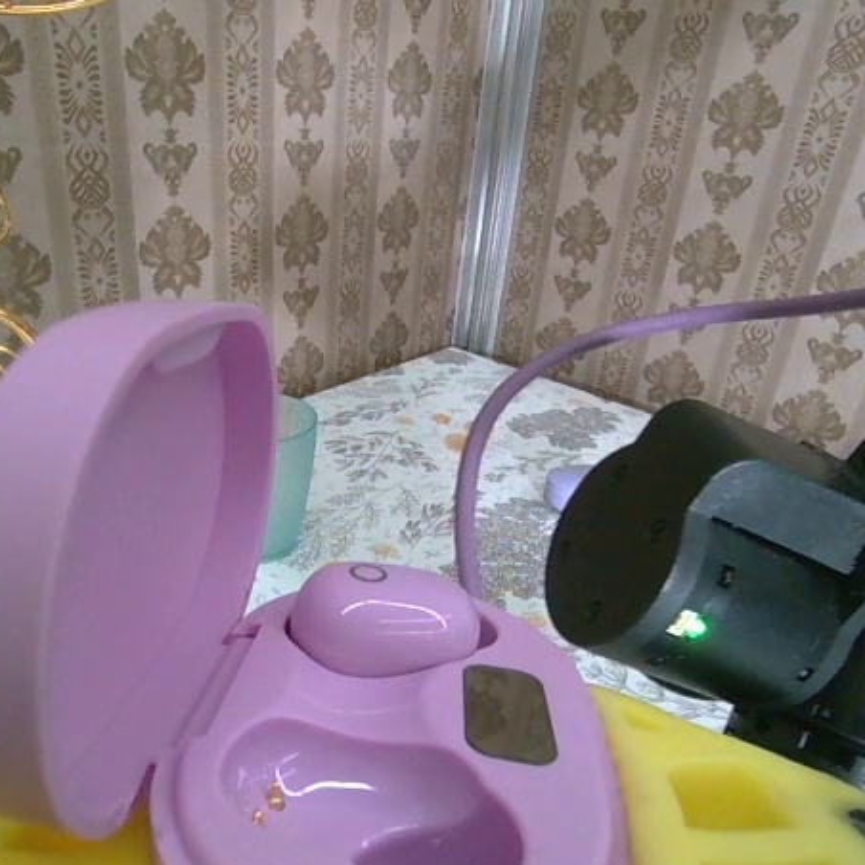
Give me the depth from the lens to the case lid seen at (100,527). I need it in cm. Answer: ~6.4 centimeters
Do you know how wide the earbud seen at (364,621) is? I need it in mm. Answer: ~12 millimeters
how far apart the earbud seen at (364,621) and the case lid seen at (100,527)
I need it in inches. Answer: ~1.1 inches
